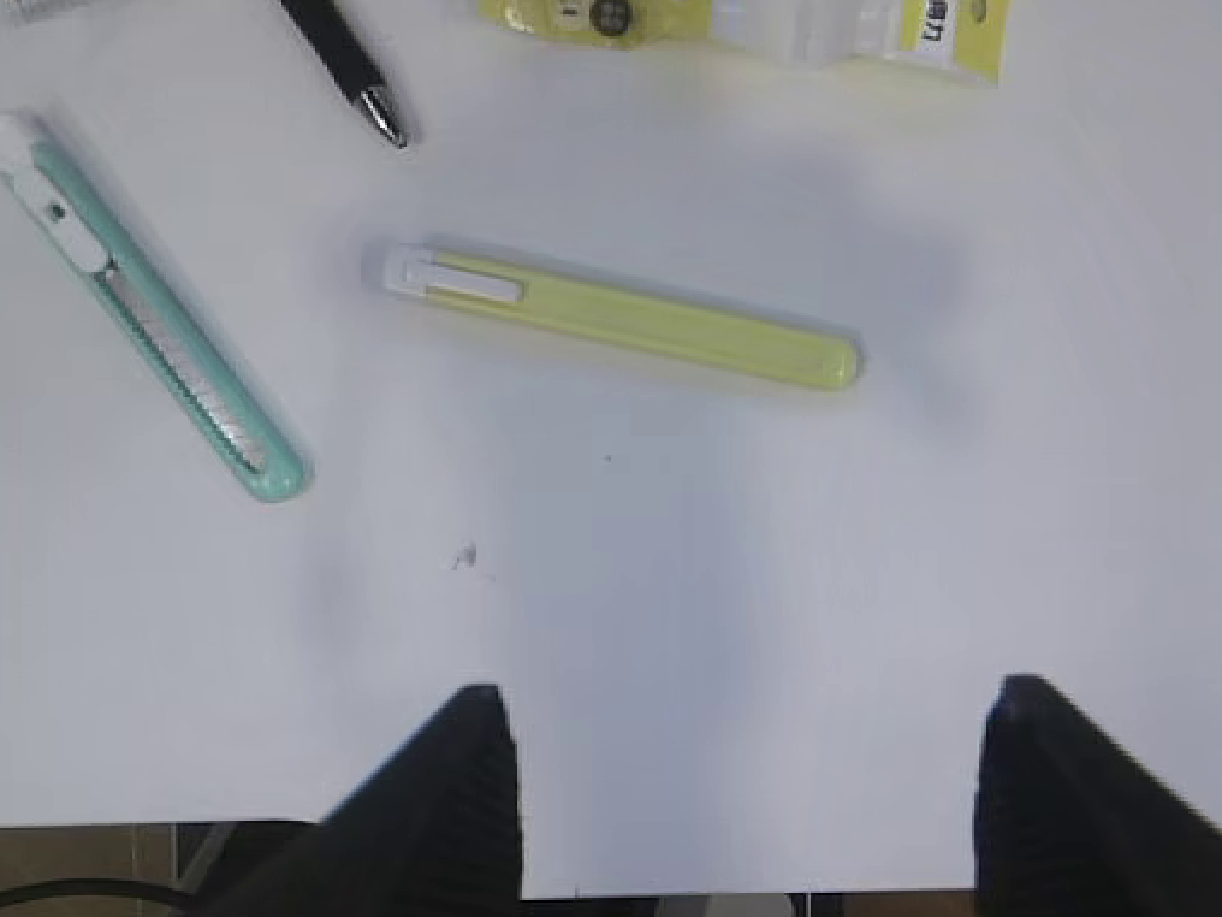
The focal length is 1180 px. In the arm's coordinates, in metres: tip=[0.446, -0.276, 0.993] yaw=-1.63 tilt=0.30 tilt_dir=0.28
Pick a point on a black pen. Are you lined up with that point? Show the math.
Black pen: at (369, 78)
Where the gripper would land: (801, 452)
Gap right in the picture ≈ -0.116 m
Gap up in the picture ≈ 0.099 m
Picture right, in the arm's axes = (cos(yaw), sin(yaw)) = (cos(-1.63), sin(-1.63)) = (-0.059, -0.998)
Picture up, in the arm's axes = (-sin(yaw), cos(yaw)) = (0.998, -0.059)
Move = gap right · picture right + gap up · picture up = -0.116 · (-0.059, -0.998) + 0.099 · (0.998, -0.059) = (0.106, 0.110) m
New position = tip + move = (0.446, -0.276) + (0.106, 0.110) = (0.552, -0.166) m
Distance to move = √(0.106² + 0.110²) = 0.153 m
Lined up (within 0.02 m)? 0.153 ≥ 0.02, so no
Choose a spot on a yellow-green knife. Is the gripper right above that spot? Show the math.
Yellow-green knife: at (540, 297)
Where the gripper would land: (801, 452)
Gap right in the picture ≈ -0.070 m
Gap up in the picture ≈ 0.042 m
Picture right, in the arm's axes = (cos(yaw), sin(yaw)) = (cos(-1.63), sin(-1.63)) = (-0.059, -0.998)
Picture up, in the arm's axes = (-sin(yaw), cos(yaw)) = (0.998, -0.059)
Move = gap right · picture right + gap up · picture up = -0.070 · (-0.059, -0.998) + 0.042 · (0.998, -0.059) = (0.046, 0.067) m
New position = tip + move = (0.446, -0.276) + (0.046, 0.067) = (0.492, -0.209) m
Distance to move = √(0.046² + 0.067²) = 0.081 m
Lined up (within 0.02 m)? 0.081 ≥ 0.02, so no
